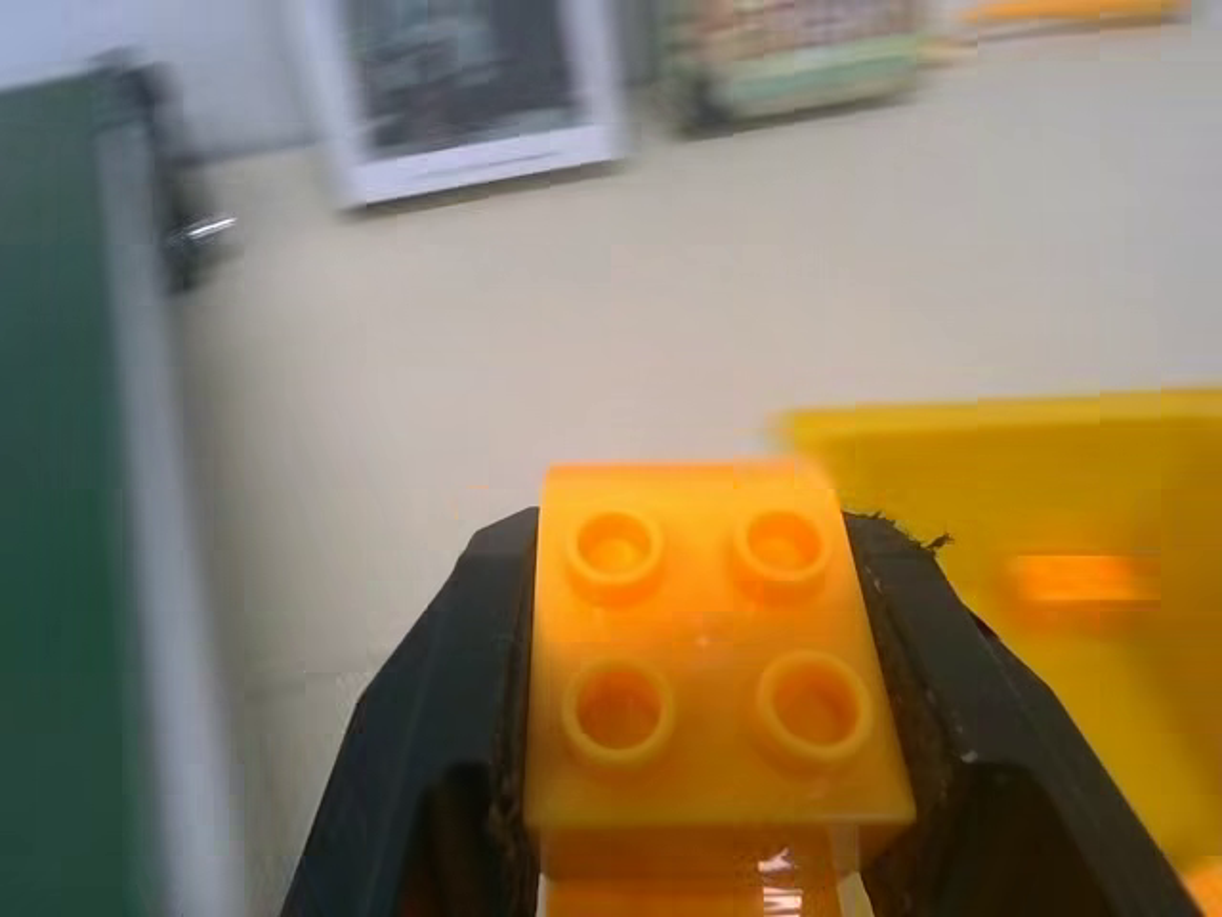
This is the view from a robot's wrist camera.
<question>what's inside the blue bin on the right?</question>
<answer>bin is yellow, with an orange object inside</answer>
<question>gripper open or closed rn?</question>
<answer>closed on a block</answer>
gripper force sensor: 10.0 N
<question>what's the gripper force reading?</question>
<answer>10.0 N</answer>
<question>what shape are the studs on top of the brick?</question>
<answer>They're round, hollow cylinders.</answer>
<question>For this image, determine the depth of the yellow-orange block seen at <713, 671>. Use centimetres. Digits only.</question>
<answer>6.9</answer>
